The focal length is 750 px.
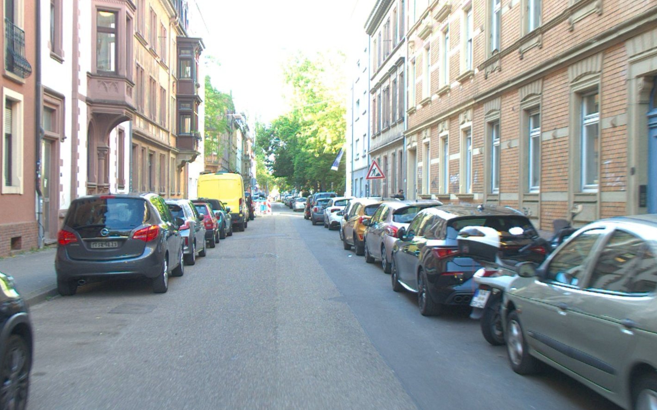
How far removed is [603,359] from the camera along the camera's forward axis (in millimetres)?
5143

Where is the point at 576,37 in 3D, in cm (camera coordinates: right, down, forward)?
(495, -319, 1520)

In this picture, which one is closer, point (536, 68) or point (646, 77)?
point (646, 77)

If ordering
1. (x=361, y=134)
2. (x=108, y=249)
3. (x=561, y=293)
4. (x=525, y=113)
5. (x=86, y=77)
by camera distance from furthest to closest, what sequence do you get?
(x=361, y=134), (x=86, y=77), (x=525, y=113), (x=108, y=249), (x=561, y=293)

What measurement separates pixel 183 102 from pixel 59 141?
25231mm

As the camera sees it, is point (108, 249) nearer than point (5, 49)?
Yes

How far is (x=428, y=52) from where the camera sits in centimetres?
3029

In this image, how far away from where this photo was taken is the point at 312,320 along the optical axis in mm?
9662

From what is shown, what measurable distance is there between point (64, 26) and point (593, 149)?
1456cm

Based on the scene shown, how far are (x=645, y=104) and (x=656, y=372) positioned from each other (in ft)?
29.5

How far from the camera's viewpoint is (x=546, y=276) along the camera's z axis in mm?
6354

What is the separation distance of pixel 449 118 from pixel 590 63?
37.7ft

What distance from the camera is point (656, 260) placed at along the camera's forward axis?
4.86 metres

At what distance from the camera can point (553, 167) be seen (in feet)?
54.1

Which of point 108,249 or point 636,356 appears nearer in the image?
point 636,356

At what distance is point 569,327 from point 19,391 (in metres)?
4.00

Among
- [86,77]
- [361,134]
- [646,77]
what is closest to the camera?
[646,77]

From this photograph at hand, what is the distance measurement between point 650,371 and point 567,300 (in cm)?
121

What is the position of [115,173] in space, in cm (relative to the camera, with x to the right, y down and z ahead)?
(-786, -111, 2732)

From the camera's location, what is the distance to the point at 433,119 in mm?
27838

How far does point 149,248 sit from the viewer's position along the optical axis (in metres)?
11.6

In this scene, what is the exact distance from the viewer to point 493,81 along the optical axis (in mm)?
20922

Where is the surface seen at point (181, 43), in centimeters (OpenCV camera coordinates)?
(-897, -939, 4521)
